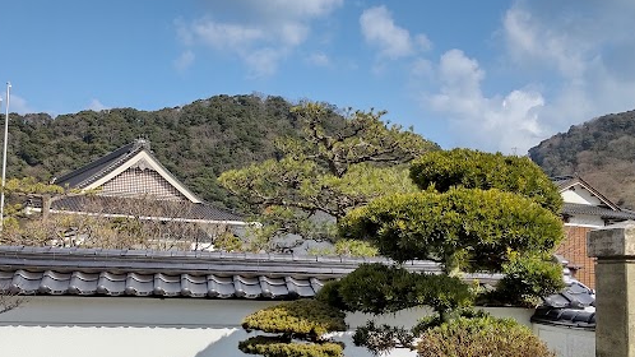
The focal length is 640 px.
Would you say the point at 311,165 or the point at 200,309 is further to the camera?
the point at 311,165

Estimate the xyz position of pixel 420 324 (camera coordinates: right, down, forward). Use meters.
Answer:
(1.21, 1.74, 7.74)

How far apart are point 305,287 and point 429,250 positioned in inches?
99.0

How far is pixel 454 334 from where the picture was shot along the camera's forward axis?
7.21 m

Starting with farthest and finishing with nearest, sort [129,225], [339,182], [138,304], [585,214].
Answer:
[585,214]
[129,225]
[339,182]
[138,304]

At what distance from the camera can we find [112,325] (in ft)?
28.3

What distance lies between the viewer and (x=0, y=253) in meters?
8.66

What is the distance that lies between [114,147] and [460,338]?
51.3 metres

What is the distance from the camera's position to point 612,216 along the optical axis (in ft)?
107

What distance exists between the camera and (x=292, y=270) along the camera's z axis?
31.8 feet

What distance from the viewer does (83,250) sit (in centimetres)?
916

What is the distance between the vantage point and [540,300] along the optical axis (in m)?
9.67

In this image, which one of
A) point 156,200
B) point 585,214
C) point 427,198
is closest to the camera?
point 427,198

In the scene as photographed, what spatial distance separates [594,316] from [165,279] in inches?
228

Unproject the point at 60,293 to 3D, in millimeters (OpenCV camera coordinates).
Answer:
(-3381, 1517, 8102)

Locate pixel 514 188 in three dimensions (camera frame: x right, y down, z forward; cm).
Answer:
(230, 12, 791)

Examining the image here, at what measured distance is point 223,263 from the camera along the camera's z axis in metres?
9.41

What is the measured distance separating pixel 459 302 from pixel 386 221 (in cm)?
127

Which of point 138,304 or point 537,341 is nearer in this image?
point 537,341

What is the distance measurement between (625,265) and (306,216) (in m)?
9.44

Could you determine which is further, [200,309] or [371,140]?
[371,140]

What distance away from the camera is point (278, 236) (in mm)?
17273

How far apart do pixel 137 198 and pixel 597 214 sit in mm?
21711
